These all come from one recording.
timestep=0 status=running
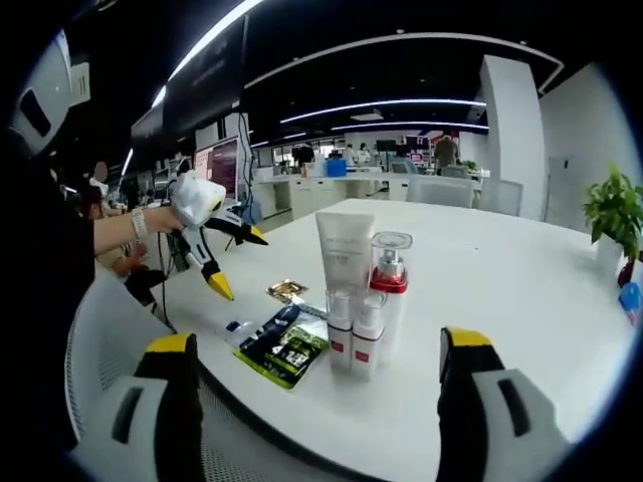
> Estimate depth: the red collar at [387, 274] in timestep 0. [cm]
19.2 cm.
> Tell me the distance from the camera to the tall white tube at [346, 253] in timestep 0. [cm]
20.8 cm.
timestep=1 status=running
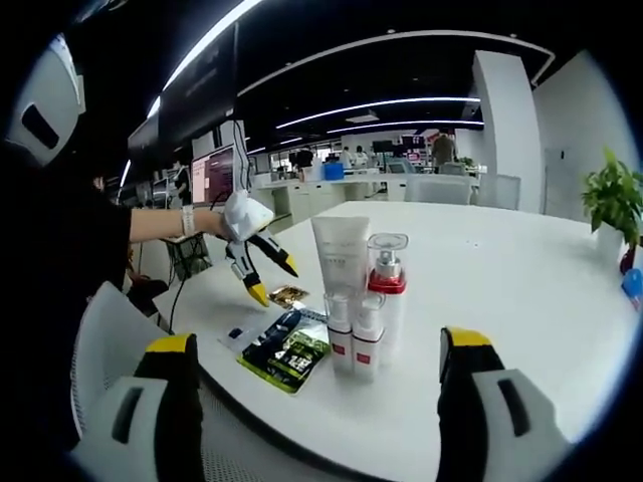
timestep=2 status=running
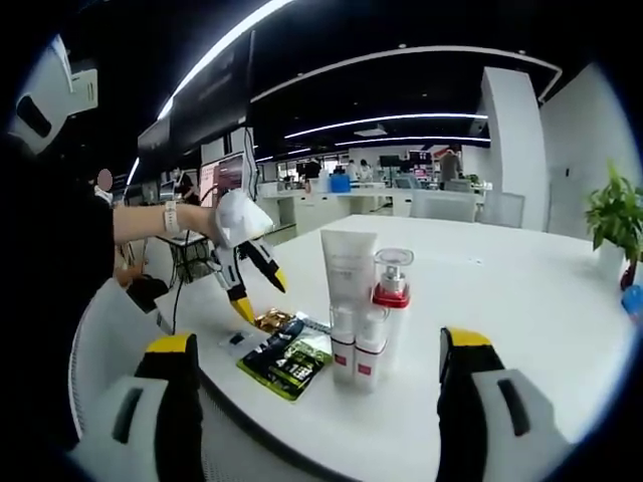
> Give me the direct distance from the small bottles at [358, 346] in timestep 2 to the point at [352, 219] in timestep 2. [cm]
103.6 cm.
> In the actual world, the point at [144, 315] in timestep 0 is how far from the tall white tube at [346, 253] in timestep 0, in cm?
38.5 cm.
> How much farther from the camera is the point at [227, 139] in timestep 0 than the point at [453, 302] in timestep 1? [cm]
33.0 cm.
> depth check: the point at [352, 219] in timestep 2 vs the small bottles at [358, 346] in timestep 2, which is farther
The point at [352, 219] in timestep 2.
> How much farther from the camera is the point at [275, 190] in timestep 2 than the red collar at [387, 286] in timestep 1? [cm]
373.1 cm.
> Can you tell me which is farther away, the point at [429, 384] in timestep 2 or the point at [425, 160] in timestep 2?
The point at [425, 160] in timestep 2.
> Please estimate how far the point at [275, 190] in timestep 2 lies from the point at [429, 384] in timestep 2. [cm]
401.9 cm.
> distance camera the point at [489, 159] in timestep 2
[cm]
374.4 cm.
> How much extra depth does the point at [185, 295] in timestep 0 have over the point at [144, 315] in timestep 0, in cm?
12.6 cm.
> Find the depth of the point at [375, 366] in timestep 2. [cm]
18.3 cm.
